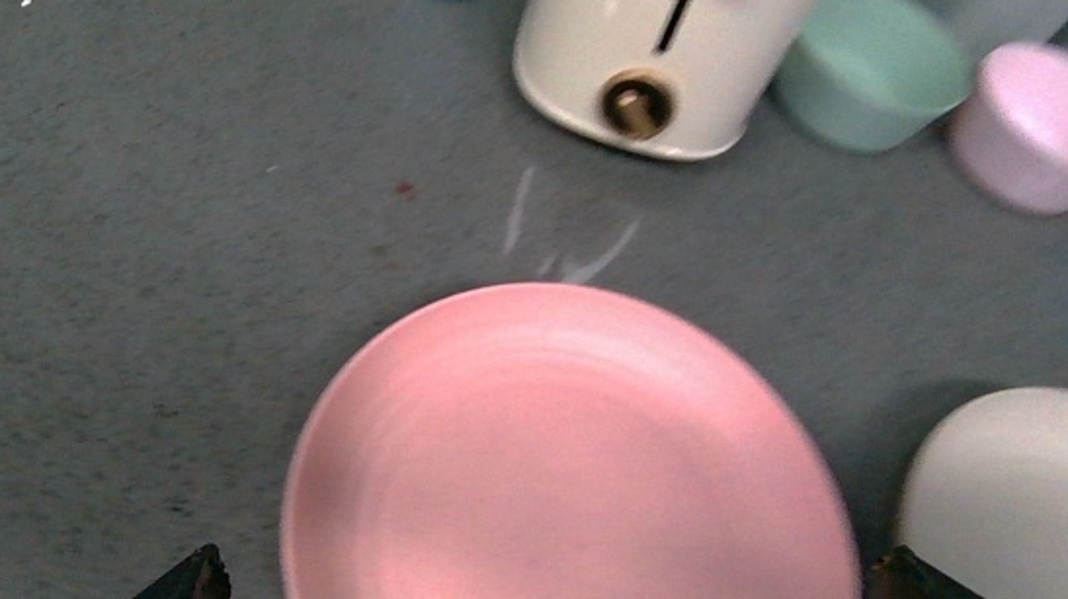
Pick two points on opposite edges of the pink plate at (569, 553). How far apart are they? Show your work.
Actual size ≈ 22.5 cm
Edges: (286, 574), (856, 574)
Apparent size = 856 − 286 = 570 px
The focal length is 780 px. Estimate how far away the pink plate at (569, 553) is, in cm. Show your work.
Depth = focal length × actual size / apparent size = 780 × 22.5 / 570 = 30.8 cm
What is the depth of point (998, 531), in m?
0.37
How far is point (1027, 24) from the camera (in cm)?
54.2
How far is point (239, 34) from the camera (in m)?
0.43
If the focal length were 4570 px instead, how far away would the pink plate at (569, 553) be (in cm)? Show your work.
Depth = focal length × actual size / apparent size = 4570 × 22.5 / 570 = 180.4 cm
